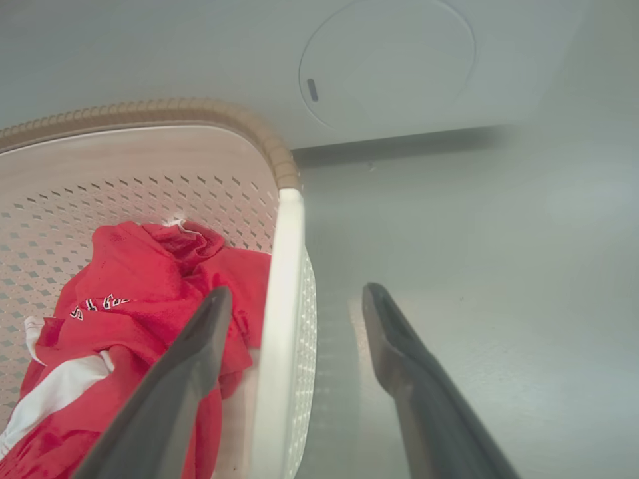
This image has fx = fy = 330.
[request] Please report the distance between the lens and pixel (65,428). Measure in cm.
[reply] 14.2 centimetres.
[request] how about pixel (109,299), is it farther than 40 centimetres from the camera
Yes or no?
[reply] No.
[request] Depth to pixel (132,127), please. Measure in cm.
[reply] 17.5 centimetres.
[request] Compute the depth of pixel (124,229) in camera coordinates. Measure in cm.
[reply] 22.5 centimetres.
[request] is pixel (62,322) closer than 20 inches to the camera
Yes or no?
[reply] Yes.
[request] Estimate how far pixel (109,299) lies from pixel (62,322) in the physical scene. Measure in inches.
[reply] 2.9 inches.
